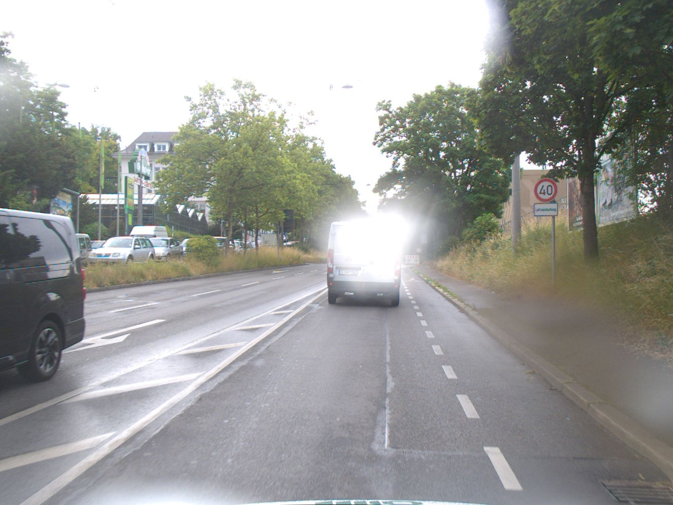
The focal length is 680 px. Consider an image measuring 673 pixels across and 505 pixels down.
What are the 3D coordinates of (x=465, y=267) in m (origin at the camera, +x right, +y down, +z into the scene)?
(6.60, 0.74, 34.89)

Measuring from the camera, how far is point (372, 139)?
6110 centimetres

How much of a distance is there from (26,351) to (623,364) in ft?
23.3

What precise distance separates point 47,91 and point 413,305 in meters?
38.7

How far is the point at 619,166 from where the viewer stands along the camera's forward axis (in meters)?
19.6

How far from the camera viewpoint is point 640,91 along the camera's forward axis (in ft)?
51.5

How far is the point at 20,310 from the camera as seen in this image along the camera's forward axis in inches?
279

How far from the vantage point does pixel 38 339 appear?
7.47 meters

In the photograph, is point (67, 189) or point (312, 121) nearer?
point (67, 189)

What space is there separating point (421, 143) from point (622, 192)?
36.0 meters

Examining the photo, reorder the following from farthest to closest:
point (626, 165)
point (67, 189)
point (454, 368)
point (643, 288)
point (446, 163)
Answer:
point (446, 163), point (67, 189), point (626, 165), point (643, 288), point (454, 368)

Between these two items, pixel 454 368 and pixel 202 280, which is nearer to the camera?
pixel 454 368

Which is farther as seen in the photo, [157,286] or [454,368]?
[157,286]

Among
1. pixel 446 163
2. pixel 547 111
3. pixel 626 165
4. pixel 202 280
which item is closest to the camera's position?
pixel 626 165

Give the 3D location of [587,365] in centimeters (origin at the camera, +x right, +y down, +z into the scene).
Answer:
(313, 134, 851)

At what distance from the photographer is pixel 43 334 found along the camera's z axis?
766 cm

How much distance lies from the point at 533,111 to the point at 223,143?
76.2ft

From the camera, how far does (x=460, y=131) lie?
186 feet

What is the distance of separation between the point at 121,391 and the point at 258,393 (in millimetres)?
1380

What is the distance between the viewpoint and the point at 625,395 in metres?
6.73

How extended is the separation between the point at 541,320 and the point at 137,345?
7909mm

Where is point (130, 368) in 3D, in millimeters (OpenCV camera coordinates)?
(-2464, 1324, 8121)

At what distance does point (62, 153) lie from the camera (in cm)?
4458
